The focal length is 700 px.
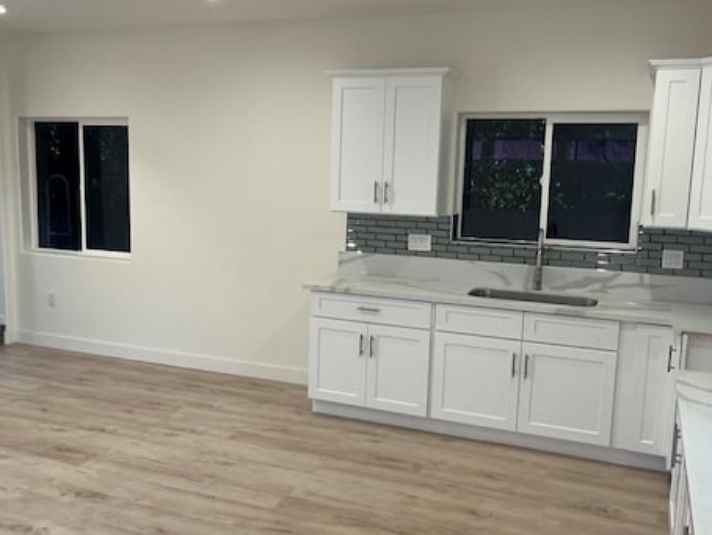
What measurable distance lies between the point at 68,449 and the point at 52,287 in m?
2.44

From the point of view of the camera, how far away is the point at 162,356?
569 centimetres

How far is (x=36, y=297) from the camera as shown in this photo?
20.0 feet

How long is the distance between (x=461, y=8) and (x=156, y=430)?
10.7 feet

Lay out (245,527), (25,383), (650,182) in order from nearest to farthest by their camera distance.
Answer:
(245,527) < (650,182) < (25,383)

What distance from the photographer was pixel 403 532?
10.6 ft

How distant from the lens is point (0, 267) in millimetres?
6076

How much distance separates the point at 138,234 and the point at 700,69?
13.4 ft

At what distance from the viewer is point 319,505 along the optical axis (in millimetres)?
3435

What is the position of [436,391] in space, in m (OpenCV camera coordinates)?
(0.49, 0.75, 4.33)

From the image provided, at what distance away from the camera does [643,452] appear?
13.0 ft

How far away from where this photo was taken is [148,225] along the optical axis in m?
5.60

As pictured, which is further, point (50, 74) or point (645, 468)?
point (50, 74)

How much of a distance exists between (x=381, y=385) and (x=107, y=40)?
11.5ft

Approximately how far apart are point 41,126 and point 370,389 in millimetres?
3800

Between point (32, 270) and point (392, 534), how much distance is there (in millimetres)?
4329

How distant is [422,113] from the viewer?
4.42m

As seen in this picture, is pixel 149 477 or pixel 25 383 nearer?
pixel 149 477

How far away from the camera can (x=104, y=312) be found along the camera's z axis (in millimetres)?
5853

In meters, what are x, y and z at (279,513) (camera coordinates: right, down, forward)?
(-0.36, 1.17, 3.34)

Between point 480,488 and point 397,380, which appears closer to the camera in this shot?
point 480,488

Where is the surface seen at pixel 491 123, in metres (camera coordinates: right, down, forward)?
(0.90, -0.96, 4.75)

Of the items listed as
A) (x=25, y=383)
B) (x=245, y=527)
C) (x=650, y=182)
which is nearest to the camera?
(x=245, y=527)
